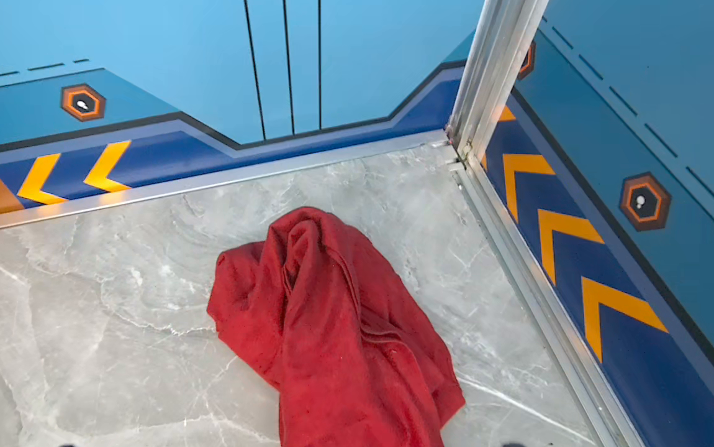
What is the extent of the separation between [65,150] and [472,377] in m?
0.489

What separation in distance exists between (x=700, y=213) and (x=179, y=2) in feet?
1.464

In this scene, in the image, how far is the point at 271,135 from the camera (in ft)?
1.709

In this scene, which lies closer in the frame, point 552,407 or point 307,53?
point 552,407

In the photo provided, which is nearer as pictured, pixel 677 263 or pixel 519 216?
pixel 677 263

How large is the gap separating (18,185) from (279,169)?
0.322m

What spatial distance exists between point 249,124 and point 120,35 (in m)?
0.168

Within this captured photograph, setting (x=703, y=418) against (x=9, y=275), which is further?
(x=9, y=275)

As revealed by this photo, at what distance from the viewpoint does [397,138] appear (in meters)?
0.580

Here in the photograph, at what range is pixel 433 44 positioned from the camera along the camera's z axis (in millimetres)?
496

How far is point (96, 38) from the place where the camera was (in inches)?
14.33

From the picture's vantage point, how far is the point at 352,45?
46.2cm

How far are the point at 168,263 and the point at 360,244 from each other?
210 mm

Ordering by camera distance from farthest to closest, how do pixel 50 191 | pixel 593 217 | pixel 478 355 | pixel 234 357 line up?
pixel 50 191, pixel 593 217, pixel 478 355, pixel 234 357

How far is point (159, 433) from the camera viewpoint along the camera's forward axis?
0.340m

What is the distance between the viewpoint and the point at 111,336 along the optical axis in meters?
0.381

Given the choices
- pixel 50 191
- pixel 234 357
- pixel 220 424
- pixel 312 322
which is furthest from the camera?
pixel 50 191

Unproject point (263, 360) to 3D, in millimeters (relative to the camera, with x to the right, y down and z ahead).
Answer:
(-81, 108, 343)

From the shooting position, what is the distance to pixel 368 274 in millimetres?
387

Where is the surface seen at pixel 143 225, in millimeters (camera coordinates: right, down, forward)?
(-251, 2, 455)

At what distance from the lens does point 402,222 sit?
484mm

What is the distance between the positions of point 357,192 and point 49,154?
0.365 m

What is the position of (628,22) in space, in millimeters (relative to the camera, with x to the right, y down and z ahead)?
(207, -147, 368)
